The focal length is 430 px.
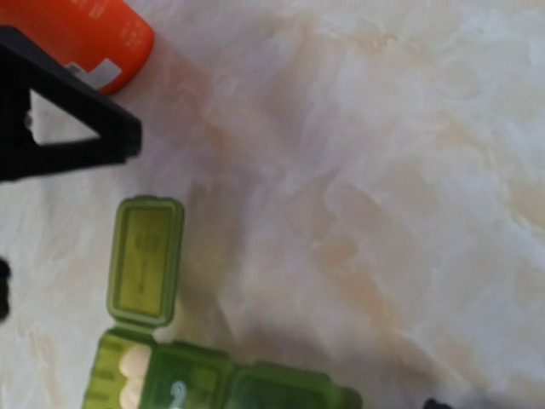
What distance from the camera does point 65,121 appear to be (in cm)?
26.8

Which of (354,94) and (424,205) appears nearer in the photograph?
(424,205)

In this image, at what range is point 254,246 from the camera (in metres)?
0.146

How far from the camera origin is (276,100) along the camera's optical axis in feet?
0.553

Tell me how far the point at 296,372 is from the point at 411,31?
121 millimetres

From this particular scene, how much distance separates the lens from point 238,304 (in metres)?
0.140

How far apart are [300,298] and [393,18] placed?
0.355 feet

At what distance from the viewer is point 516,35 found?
123mm

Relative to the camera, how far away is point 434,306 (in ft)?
0.352

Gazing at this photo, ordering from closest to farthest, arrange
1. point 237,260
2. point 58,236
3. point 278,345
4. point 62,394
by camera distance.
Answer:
point 278,345 → point 237,260 → point 62,394 → point 58,236

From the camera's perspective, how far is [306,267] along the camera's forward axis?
132mm

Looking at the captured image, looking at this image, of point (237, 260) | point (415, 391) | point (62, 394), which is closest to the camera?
point (415, 391)

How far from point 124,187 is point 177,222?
0.259ft

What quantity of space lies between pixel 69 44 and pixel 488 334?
0.225m

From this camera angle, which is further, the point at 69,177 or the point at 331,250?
the point at 69,177

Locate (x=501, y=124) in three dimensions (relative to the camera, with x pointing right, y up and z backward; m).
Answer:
(0.068, 0.023, -0.116)

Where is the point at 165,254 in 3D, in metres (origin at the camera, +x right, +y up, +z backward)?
(-0.032, -0.015, -0.132)

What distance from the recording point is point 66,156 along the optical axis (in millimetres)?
167

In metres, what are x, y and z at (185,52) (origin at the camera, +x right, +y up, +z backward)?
(-0.044, 0.080, -0.220)

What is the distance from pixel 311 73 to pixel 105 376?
0.131m

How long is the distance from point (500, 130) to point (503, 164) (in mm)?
11

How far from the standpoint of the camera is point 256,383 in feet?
0.325

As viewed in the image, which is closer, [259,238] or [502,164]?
[502,164]
